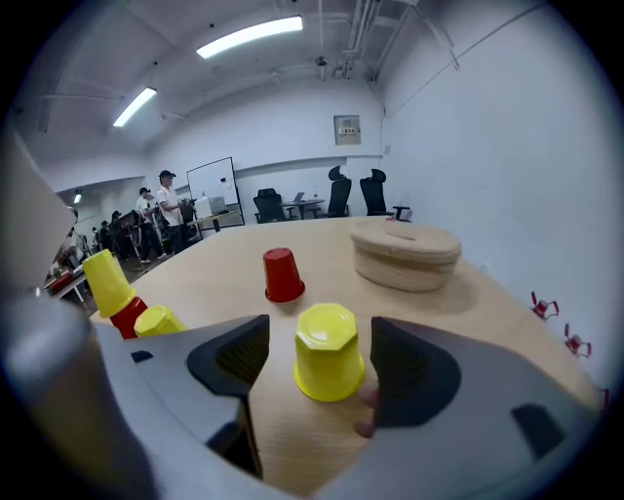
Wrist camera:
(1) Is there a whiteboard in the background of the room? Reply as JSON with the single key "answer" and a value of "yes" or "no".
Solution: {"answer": "yes"}
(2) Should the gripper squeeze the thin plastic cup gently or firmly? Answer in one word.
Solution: Gently
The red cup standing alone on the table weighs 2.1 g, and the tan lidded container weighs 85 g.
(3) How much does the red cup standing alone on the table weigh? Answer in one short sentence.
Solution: The red cup standing alone weighs 2.1 g.
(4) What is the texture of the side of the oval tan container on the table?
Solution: It has a woven or coiled texture with horizontal ridges.
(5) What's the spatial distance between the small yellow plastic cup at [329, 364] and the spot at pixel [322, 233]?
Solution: It comes to 507 millimeters.
